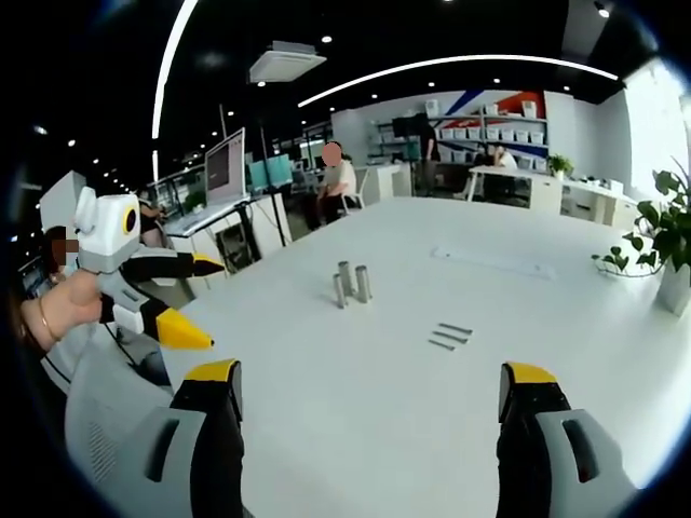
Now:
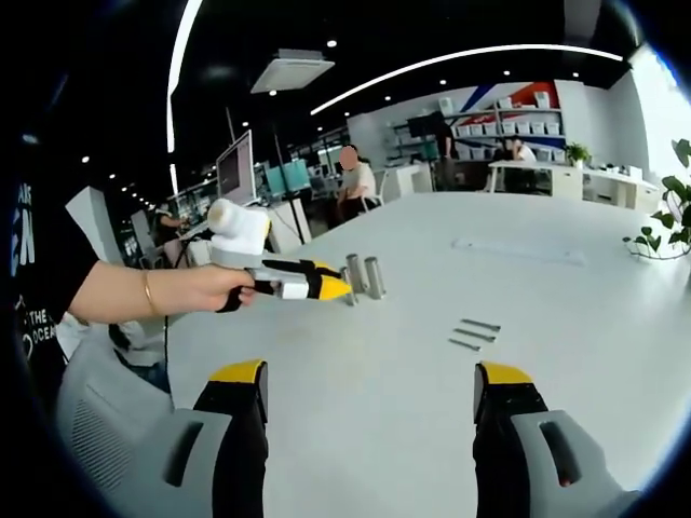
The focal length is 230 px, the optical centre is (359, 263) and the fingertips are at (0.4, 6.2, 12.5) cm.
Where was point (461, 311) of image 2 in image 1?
[438, 316]
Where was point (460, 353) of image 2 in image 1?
[438, 353]
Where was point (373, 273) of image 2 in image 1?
[362, 280]
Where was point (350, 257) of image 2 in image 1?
[341, 264]
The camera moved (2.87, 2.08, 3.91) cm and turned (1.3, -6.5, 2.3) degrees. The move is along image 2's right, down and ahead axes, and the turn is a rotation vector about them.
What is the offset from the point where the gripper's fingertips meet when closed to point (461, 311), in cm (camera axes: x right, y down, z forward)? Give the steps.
Match in image 1: (438, 316)
Lens distortion: too large to triangulate
Depth by eye ≈ 28.0 cm
Right of the camera ≈ 13.5 cm
Down from the camera ≈ 6.3 cm
From the fingertips = (right, down, depth) - fingertips = (13.5, 6.3, 28.0) - (0.4, 6.2, 12.5) = (13.1, 0.1, 15.5) cm
Would closing now pinch that exact spot? no
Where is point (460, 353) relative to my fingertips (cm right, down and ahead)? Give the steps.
Match in image 1: (438, 353)
Lens distortion: too large to triangulate
Depth by eye ≈ 22.0 cm
Right of the camera ≈ 11.0 cm
Down from the camera ≈ 9.8 cm
From the fingertips = (right, down, depth) - fingertips = (11.0, 9.8, 22.0) - (0.4, 6.2, 12.5) = (10.6, 3.6, 9.5) cm
Would closing now pinch that exact spot? no
